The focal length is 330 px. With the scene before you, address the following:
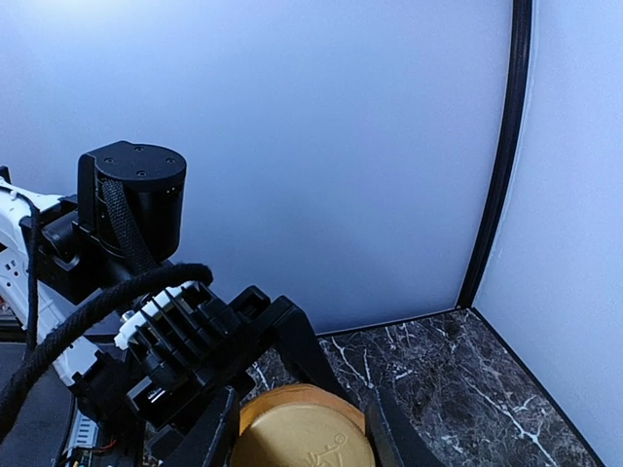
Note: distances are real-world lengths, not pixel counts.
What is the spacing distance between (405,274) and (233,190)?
1.315ft

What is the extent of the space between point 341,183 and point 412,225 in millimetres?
181

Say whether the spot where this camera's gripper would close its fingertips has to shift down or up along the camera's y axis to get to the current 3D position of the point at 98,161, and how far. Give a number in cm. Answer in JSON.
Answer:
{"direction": "up", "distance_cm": 9.4}

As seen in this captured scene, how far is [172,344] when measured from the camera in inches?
3.50

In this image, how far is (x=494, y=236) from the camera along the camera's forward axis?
66.8cm

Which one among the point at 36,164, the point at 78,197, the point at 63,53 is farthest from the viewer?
the point at 36,164

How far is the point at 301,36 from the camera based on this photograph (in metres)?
0.44

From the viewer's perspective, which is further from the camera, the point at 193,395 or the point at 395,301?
the point at 395,301

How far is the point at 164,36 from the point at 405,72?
38.1 centimetres

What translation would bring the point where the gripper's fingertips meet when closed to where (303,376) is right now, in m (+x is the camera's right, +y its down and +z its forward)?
(0.000, 0.023, 0.073)

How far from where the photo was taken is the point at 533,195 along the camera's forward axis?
545 mm

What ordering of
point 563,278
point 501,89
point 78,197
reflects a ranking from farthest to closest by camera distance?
point 501,89, point 563,278, point 78,197

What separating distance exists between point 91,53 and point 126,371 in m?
0.45

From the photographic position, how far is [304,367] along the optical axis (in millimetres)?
165

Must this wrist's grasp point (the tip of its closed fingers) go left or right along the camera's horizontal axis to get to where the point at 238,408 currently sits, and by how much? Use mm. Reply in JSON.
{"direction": "left", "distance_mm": 20}

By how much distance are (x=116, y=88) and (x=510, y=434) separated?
827 mm

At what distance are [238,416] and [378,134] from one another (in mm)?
519

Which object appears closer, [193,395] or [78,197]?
[193,395]

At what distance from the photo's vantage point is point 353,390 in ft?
1.72

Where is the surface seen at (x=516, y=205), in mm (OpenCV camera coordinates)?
(446, -60, 597)

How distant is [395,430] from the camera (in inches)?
2.67

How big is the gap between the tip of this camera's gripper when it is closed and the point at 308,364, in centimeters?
7.4

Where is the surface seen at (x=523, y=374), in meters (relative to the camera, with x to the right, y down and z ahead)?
(0.439, 0.278, 0.524)

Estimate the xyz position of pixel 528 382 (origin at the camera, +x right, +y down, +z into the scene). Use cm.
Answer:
(44.0, 28.9, 50.3)

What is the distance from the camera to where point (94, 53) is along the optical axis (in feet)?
1.22

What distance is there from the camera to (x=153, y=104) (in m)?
0.43
